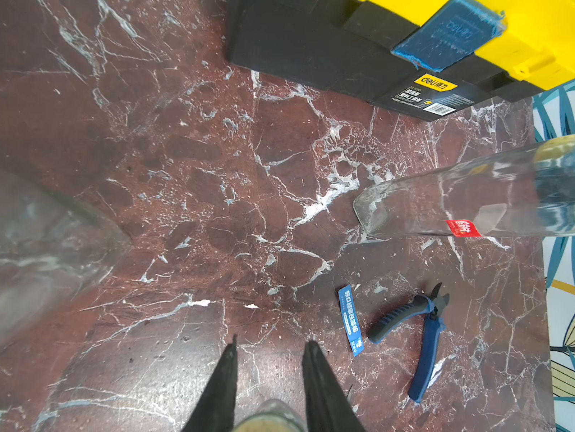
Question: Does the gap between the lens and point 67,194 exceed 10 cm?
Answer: yes

